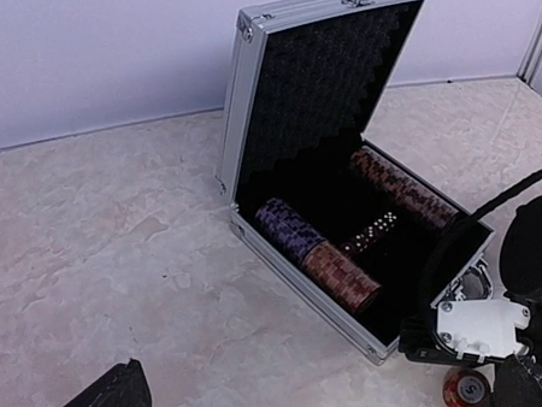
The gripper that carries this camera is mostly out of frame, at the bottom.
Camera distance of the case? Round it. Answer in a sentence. The photo places the case at a depth of 36 cm.
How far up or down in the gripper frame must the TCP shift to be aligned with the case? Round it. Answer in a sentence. In tool coordinates, the vertical delta from the gripper's pointing axis to the case is 2 cm up.
